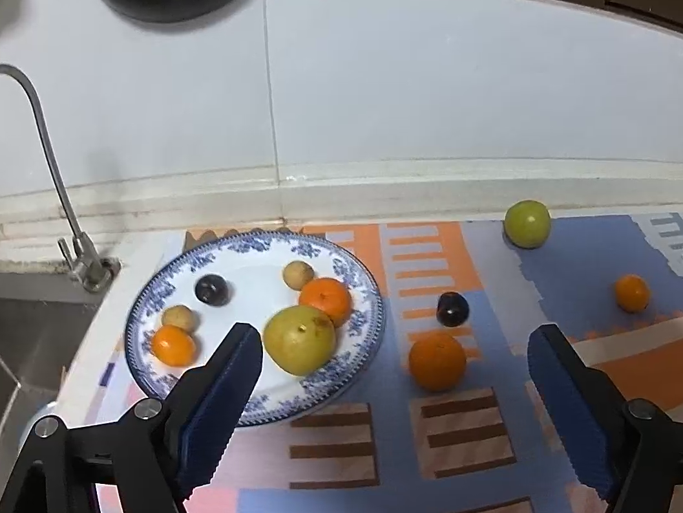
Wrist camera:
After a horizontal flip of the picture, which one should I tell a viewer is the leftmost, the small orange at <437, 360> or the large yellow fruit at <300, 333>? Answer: the small orange
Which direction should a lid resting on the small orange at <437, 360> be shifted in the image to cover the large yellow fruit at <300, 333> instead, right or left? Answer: left
